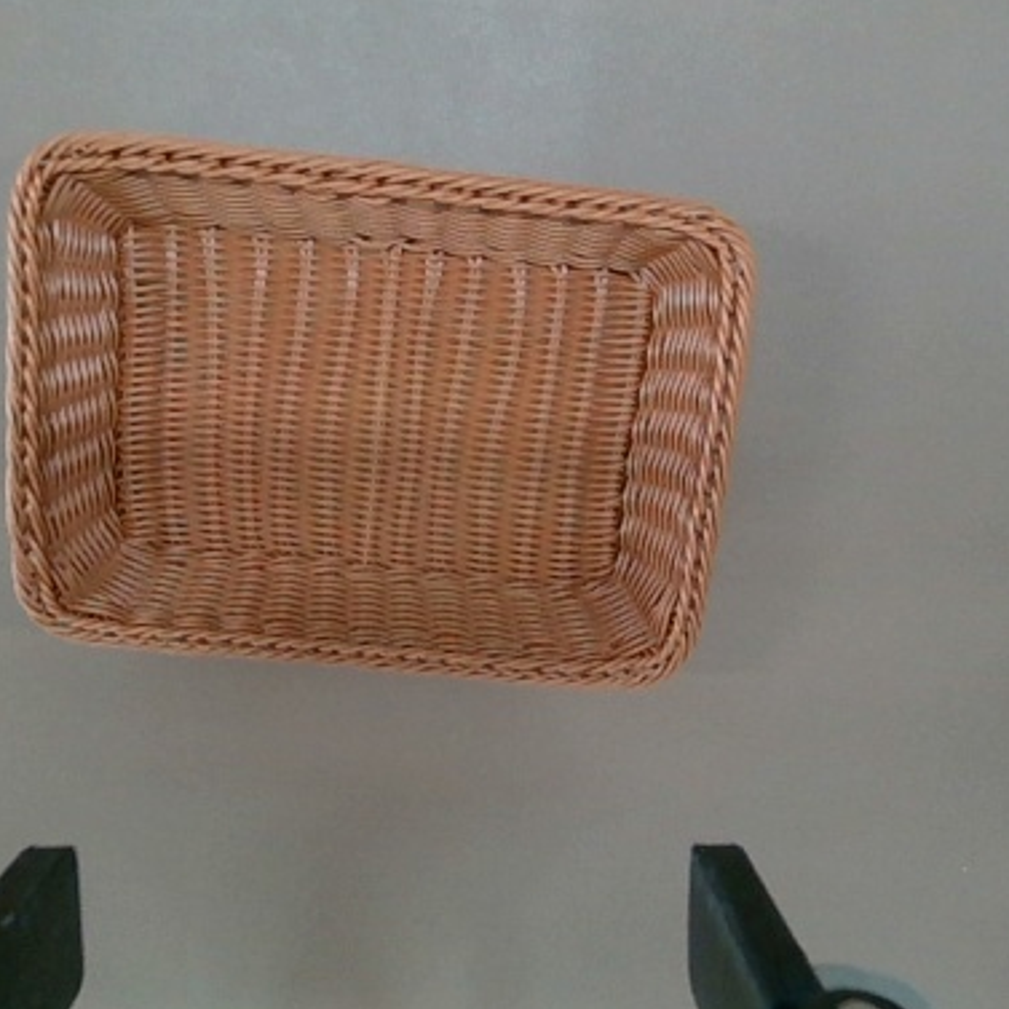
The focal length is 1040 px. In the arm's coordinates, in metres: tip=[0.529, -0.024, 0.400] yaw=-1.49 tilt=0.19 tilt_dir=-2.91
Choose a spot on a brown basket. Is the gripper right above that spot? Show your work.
Brown basket: pixel (370, 413)
Going straight down, the gripper lands at: (409, 393)
Gap right in the picture ≈ -0.021 m
Gap up in the picture ≈ -0.010 m
Picture right, in the arm's axes = (cos(yaw), sin(yaw)) = (cos(-1.49), sin(-1.49)) = (0.081, -0.997)
Picture up, in the arm's axes = (-sin(yaw), cos(yaw)) = (0.997, 0.081)
Move = gap right * picture right + gap up * picture up = -0.021 * (0.081, -0.997) + (-0.010) * (0.997, 0.081) = (-0.012, 0.020) m
New position = tip + move = (0.529, -0.024) + (-0.012, 0.020) = (0.517, -0.004) m
Length of the move = sqrt((-0.012)^2 + 0.020^2) = 0.023 m
Lined up (within 0.02 m)? 0.023 >= 0.02, so no
